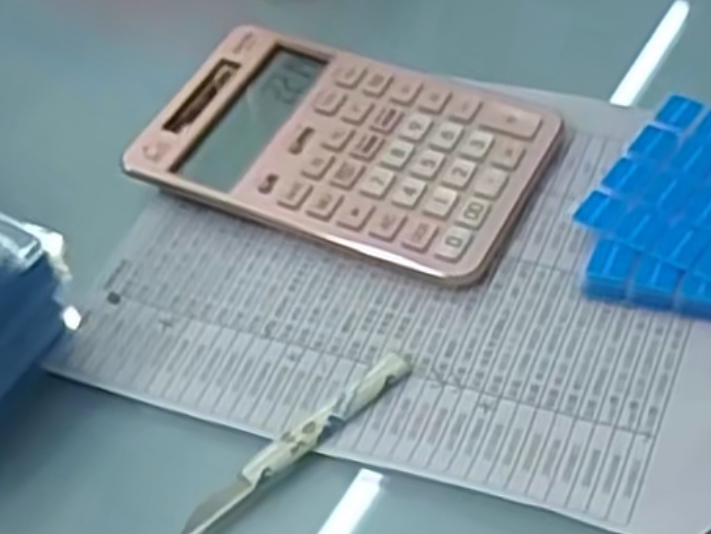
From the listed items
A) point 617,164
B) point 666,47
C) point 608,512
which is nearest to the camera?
point 608,512

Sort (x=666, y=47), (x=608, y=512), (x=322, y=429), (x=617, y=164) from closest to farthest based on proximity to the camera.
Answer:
(x=608, y=512), (x=322, y=429), (x=617, y=164), (x=666, y=47)

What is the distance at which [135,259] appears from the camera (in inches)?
18.77

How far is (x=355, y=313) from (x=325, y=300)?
0.62 inches

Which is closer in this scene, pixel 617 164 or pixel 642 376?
pixel 642 376

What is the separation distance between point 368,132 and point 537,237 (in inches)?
3.72

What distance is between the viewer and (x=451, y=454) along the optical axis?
1.281 ft

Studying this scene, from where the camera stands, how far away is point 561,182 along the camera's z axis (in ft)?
1.546

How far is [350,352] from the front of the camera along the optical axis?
1.410 feet

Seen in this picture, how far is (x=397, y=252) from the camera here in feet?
1.454

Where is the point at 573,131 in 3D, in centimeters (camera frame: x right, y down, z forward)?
(9.9, -6.1, 48.3)

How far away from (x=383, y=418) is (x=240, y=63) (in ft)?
0.708

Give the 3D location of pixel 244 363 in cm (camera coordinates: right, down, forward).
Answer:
(-4.4, 4.0, 43.6)

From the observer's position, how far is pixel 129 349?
0.446 meters

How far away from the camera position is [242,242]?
1.570 ft

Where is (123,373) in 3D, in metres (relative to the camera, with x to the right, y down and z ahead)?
(-0.092, 0.044, 0.439)

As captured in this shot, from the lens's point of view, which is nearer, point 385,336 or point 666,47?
point 385,336

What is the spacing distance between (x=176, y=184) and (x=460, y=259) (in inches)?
5.30

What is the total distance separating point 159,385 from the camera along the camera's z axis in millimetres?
434

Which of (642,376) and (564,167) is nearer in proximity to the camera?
(642,376)

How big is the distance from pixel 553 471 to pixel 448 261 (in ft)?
0.338

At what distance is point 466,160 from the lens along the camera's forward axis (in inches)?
18.42

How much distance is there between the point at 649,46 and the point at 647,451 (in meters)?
0.303
